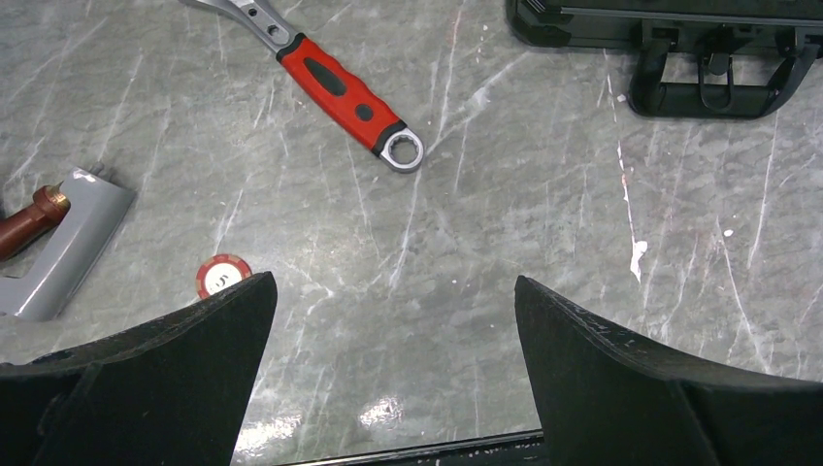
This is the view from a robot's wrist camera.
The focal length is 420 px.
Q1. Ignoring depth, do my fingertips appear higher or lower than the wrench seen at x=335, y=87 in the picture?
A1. lower

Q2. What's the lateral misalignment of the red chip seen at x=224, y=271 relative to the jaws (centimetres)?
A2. left: 13.1 centimetres

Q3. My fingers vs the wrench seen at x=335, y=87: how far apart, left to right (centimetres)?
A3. left: 5.2 centimetres

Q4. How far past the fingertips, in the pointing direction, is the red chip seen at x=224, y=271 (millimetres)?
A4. 91 millimetres

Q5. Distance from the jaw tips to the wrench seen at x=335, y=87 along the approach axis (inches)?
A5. 7.9 inches

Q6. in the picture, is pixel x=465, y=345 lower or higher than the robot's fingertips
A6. lower

